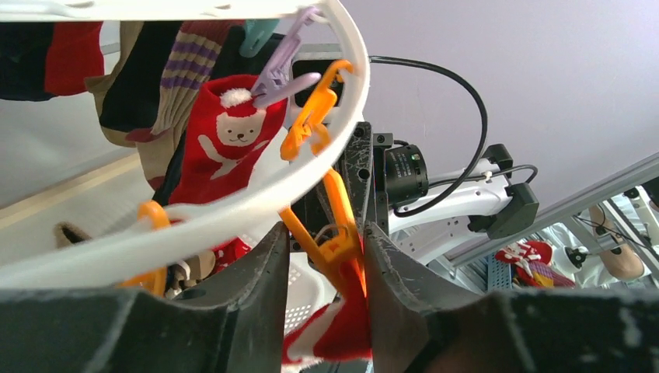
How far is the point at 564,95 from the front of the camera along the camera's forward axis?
26.26 inches

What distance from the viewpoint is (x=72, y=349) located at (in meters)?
0.031

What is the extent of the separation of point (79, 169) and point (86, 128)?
9.0cm

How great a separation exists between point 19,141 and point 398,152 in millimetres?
592

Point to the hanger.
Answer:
(234, 205)

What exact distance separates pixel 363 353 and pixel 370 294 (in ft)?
0.082

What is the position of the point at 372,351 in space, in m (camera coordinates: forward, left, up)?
(0.112, -0.014, -0.055)

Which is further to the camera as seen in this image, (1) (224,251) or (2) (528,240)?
(2) (528,240)

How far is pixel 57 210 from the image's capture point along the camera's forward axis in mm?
500

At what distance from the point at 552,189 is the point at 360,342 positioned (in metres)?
0.840

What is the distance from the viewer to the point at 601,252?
35.03 inches

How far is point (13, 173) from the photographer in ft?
1.620

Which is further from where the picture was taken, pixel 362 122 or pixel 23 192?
pixel 23 192

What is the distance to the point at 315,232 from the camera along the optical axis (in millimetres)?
230

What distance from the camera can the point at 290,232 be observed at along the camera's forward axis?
132mm

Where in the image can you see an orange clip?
(339,221)

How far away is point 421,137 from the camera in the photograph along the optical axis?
832mm

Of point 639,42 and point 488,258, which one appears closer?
point 639,42

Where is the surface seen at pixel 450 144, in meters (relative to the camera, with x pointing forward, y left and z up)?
(0.812, -0.290, 0.105)
